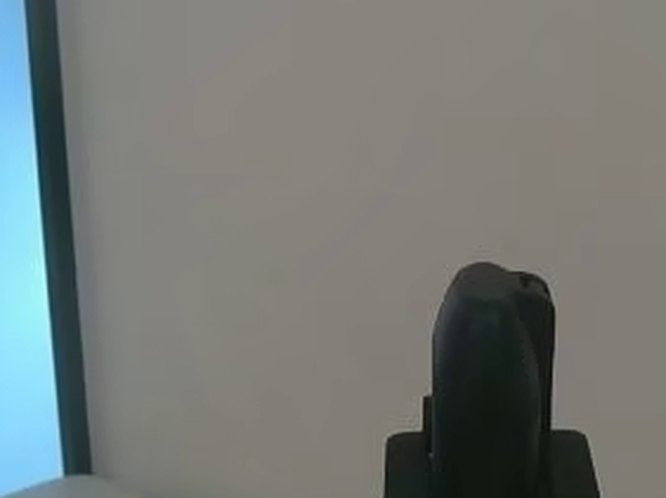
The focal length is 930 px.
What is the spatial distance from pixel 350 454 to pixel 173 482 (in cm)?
18.8

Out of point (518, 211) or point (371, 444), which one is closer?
point (518, 211)

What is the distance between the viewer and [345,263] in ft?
1.85

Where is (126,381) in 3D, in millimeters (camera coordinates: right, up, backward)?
(-157, -102, -737)

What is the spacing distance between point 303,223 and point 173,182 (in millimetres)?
127

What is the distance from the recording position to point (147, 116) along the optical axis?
67.8 cm

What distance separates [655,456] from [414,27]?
26.0 cm

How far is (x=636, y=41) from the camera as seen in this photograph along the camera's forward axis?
1.380 ft

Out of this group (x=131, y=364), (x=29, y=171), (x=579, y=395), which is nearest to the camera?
(x=579, y=395)

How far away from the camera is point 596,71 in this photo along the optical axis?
43.7 cm

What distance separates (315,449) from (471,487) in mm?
464

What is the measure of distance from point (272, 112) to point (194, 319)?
16.8 cm

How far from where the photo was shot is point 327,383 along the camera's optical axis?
0.59 m

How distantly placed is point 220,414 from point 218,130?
0.20 metres

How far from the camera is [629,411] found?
447mm

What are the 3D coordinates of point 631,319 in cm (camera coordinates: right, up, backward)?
(14.6, -3.5, -44.0)

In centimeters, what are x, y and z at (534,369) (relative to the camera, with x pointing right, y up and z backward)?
(3.3, -2.0, -15.0)

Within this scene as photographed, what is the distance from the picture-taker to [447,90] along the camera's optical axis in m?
0.50

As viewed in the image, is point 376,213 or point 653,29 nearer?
point 653,29

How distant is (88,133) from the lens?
0.73 m

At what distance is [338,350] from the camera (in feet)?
1.90

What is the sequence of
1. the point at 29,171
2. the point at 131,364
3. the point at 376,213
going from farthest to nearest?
1. the point at 29,171
2. the point at 131,364
3. the point at 376,213

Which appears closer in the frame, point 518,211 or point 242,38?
point 518,211
